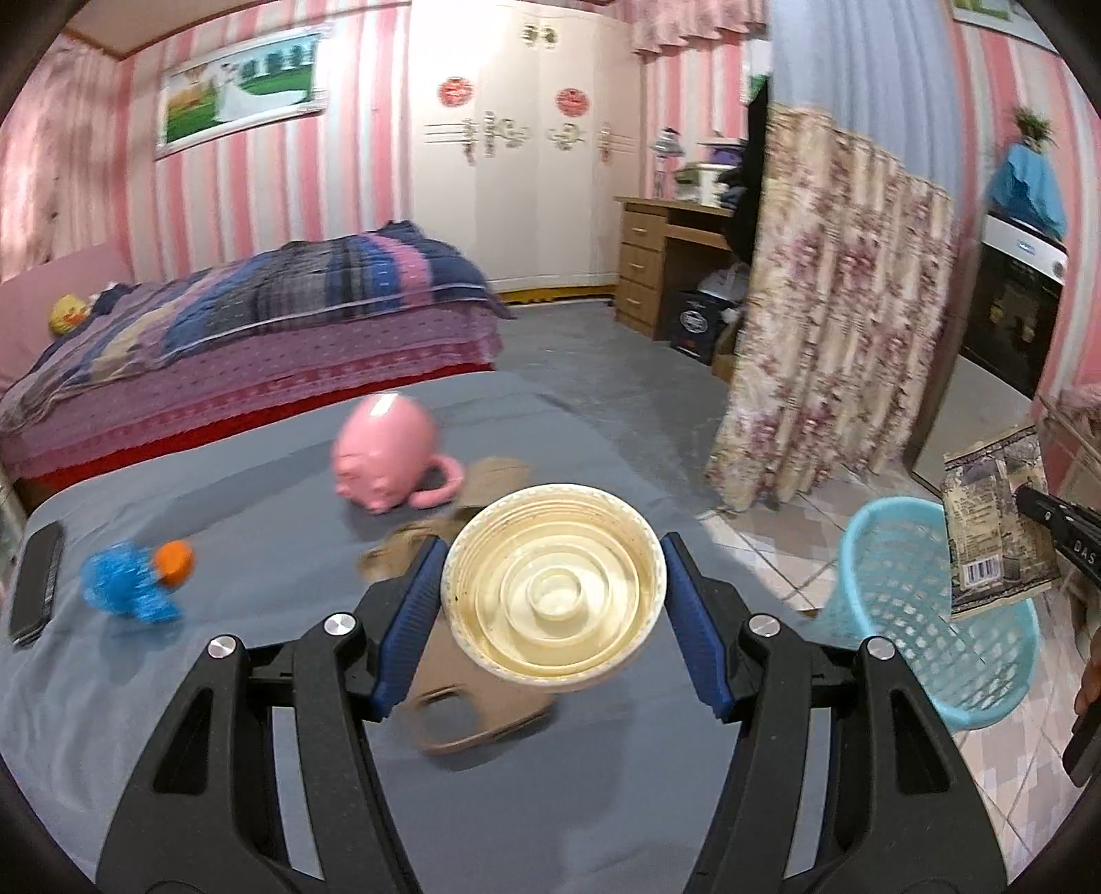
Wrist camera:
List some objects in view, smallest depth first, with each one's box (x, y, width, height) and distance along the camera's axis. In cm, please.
- brown cardboard piece: [357, 457, 197, 298], 18.9 cm
- pink piggy bank: [332, 392, 132, 122], 29.8 cm
- floral curtain: [707, 104, 246, 407], 71.5 cm
- brown cardboard piece: [711, 325, 26, 59], 178.0 cm
- wooden desk: [615, 197, 118, 143], 189.5 cm
- white wardrobe: [409, 0, 232, 291], 206.1 cm

